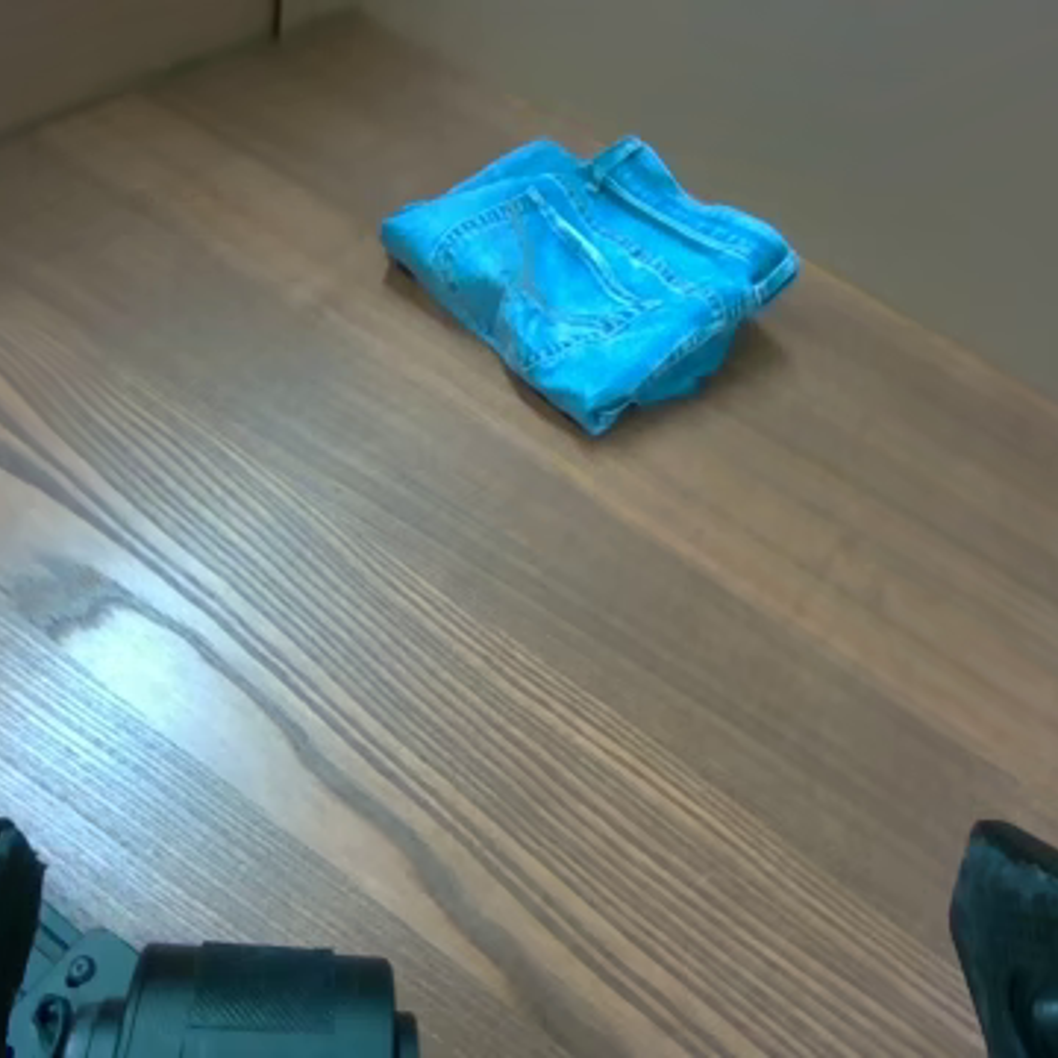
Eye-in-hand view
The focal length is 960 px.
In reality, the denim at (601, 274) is 21.9 centimetres wide.
